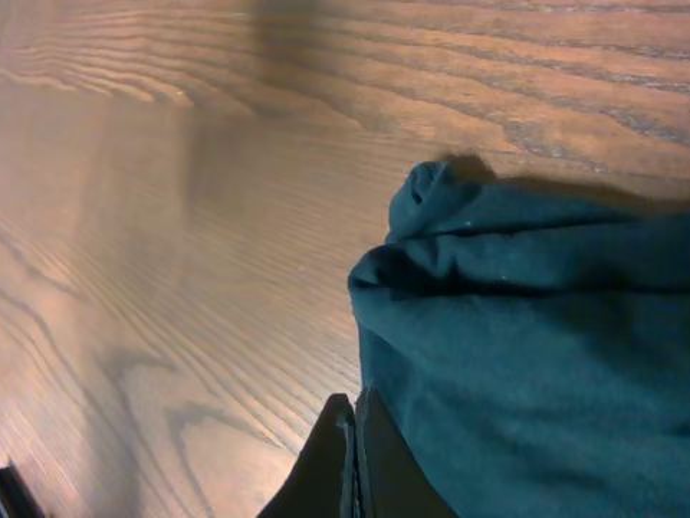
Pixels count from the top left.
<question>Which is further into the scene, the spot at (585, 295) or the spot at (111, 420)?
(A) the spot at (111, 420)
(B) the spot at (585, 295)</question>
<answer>(A) the spot at (111, 420)</answer>
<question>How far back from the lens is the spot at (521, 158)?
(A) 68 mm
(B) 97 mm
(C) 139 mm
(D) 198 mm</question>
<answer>(D) 198 mm</answer>
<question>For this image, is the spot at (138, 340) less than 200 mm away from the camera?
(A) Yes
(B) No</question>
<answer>(B) No</answer>
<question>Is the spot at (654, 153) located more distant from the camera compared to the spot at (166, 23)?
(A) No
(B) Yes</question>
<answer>(A) No</answer>
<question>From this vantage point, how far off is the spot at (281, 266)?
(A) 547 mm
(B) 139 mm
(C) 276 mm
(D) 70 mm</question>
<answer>(C) 276 mm</answer>
